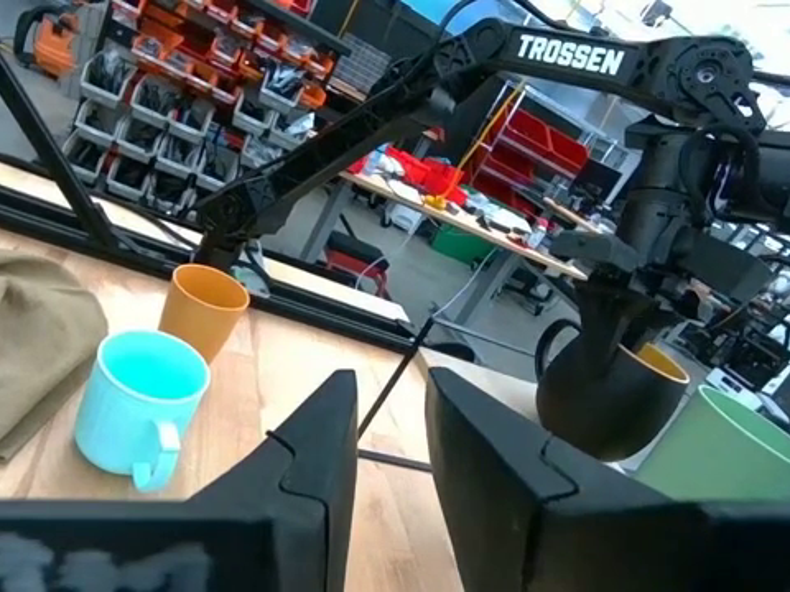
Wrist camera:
Holding the gripper still, which way must the handle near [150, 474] be shifted, right or left as the camera sees it, to end up at the gripper?

right

Suppose the lens faces north horizontally: is the green cup more to the east or west of the image centre?

east

Hauling the blue mug near [162, 403] over to the green cup, which side of the blue mug near [162, 403] is the leading side, left or right?

right

In a horizontally mirrored copy of this shot, the handle sits on which side of the black mug near [604, 405], right or left?

right

From the camera's viewpoint, on which side of the black mug near [604, 405] is the blue mug near [162, 403] located: left or right?

left

